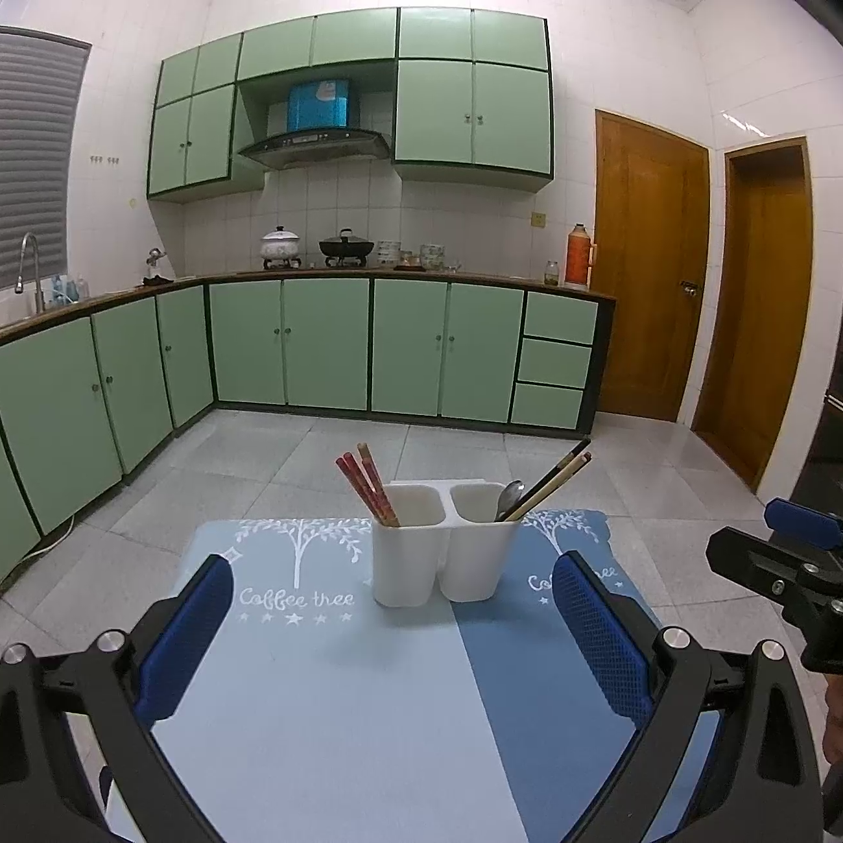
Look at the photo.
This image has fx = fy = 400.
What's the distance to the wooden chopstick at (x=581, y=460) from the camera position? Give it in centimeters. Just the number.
31.1
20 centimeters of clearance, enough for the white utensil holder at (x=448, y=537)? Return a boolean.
true
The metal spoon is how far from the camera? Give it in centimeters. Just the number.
40.8
